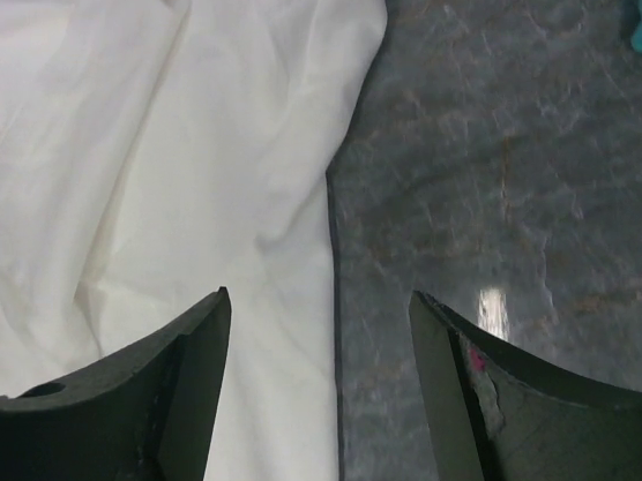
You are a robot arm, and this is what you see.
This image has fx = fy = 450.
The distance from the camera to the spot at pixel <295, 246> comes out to 23.2 centimetres.
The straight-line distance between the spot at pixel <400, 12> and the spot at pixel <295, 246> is 13.5 centimetres.
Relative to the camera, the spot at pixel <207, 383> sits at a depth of 11.9 centimetres.
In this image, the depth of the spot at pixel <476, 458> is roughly 8.7 centimetres.
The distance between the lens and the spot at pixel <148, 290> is 25.8 centimetres.
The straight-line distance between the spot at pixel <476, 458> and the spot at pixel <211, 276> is 18.6 centimetres.
